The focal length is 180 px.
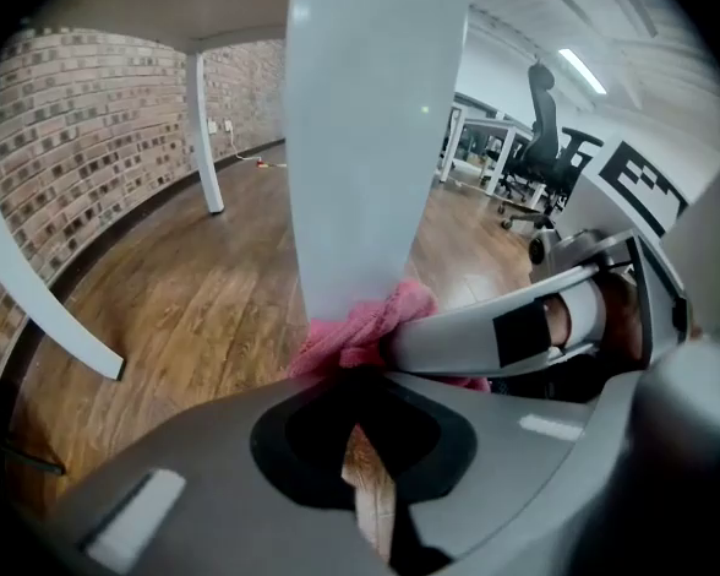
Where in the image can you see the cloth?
[363, 331]

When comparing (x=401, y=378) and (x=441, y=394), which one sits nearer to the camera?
(x=441, y=394)

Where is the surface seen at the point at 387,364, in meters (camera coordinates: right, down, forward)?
(0.015, 0.042, 0.097)

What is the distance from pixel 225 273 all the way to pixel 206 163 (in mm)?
521

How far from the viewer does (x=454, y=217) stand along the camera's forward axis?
2.995ft

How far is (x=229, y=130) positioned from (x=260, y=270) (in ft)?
5.884

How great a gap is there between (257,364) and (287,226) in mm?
514

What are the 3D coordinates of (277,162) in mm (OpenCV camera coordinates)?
(-774, -1176, 1424)

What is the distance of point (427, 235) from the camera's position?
2.350 ft

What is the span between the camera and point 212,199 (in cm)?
62.4

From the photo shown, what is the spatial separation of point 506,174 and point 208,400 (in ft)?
10.011

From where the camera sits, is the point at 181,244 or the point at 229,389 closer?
the point at 229,389

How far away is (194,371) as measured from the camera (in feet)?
0.883

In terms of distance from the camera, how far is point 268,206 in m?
0.753

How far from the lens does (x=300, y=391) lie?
0.075 m

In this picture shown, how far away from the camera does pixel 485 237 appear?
0.802 metres

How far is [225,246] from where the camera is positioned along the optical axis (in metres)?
0.525

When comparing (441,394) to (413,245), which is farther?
(413,245)
